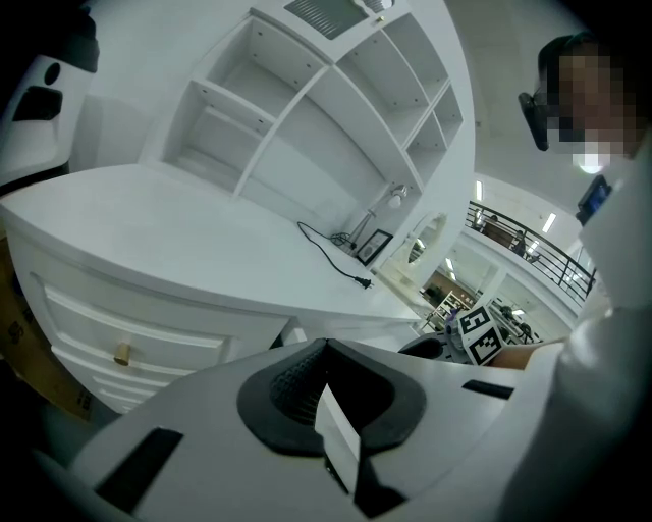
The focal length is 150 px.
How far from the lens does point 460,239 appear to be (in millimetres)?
3193

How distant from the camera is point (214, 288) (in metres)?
0.123

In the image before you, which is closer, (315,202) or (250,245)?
(250,245)

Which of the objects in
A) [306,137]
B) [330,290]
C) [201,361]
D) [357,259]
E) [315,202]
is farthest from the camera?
[357,259]

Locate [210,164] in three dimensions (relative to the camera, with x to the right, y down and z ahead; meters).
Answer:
(-0.437, -0.370, 0.445)

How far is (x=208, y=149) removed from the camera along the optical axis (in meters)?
0.416

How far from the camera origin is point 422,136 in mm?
645

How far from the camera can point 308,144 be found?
577 mm

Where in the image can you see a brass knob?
(122, 353)

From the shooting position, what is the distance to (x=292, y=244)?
0.395 metres

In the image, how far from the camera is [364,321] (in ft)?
0.940

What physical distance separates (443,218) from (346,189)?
128.7cm

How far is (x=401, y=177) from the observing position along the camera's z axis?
27.59 inches

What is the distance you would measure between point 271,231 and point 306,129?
20.38 inches

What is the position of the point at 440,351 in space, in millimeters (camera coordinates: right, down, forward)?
(215, 167, 225)

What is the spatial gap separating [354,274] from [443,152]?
877mm

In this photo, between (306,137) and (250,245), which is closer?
(250,245)

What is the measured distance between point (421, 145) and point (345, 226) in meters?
0.709
